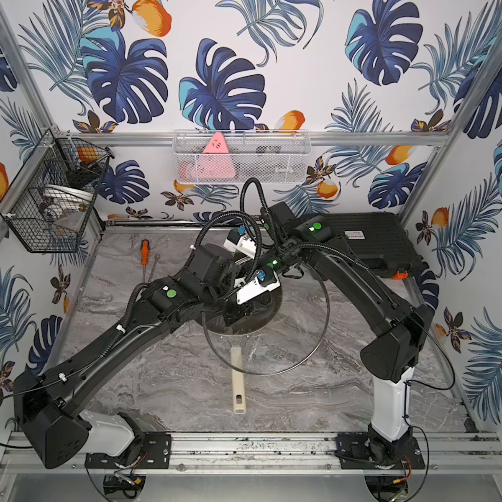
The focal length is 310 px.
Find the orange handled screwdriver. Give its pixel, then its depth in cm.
(145, 251), 115.0 cm
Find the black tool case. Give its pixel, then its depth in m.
(383, 237), 1.121 m
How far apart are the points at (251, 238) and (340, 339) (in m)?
0.48
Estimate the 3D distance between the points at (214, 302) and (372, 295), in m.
0.28
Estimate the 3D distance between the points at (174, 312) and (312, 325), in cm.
61.1
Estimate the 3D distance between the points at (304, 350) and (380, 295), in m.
0.46
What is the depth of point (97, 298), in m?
1.04
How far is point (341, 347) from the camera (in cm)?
93.8
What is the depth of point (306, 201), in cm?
117.3
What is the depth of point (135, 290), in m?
0.50
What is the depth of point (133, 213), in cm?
127.8
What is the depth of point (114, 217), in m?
1.31
